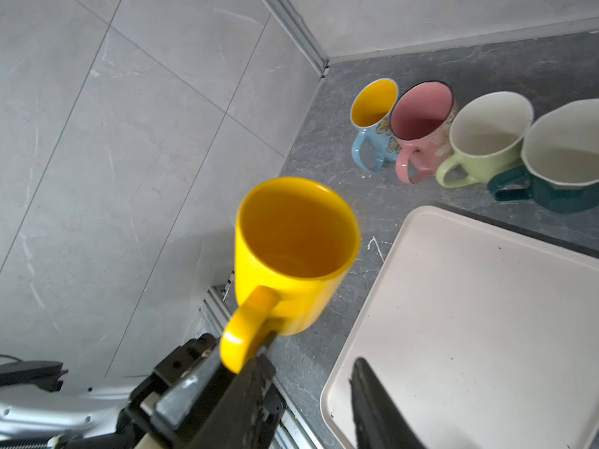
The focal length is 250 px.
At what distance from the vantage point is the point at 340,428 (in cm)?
40.8

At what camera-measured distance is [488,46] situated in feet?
1.404

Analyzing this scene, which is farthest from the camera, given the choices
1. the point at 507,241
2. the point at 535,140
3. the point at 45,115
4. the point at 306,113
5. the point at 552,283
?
the point at 306,113

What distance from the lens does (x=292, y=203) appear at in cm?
19.2

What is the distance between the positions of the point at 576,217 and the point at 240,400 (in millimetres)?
427

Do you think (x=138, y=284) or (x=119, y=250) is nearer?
(x=119, y=250)

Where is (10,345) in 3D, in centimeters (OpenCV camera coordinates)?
(-58.9, 23.2, 52.8)

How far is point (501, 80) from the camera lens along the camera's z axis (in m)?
0.399

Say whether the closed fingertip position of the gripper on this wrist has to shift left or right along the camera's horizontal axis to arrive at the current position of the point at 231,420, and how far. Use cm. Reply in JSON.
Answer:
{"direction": "left", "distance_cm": 1.8}

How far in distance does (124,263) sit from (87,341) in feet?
0.632

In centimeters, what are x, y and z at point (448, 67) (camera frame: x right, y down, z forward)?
(28.1, -27.6, 46.7)

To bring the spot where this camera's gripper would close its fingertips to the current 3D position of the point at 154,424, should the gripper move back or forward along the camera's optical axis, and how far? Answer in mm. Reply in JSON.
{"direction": "forward", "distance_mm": 73}

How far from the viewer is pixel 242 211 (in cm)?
15.7

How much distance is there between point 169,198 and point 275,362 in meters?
0.441

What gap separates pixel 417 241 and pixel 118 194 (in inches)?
24.37

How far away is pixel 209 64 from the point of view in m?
0.597

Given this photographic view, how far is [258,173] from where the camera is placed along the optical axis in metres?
0.762

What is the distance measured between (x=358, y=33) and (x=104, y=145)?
615 millimetres

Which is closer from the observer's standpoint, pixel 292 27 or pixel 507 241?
pixel 507 241

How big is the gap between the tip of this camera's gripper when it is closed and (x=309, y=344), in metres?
0.436

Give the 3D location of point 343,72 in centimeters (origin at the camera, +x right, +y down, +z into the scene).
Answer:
(11.6, -37.6, 66.4)

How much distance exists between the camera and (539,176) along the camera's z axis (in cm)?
24.5

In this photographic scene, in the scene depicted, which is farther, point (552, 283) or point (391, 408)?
point (552, 283)

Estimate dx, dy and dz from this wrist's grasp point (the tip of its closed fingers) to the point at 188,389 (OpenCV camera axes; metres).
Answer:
(-0.071, 0.047, 0.067)

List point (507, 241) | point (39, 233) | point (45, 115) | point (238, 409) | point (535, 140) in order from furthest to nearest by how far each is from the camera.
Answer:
point (39, 233) > point (45, 115) > point (507, 241) > point (535, 140) > point (238, 409)

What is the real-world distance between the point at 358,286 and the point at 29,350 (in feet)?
2.305

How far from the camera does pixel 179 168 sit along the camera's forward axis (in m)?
0.625
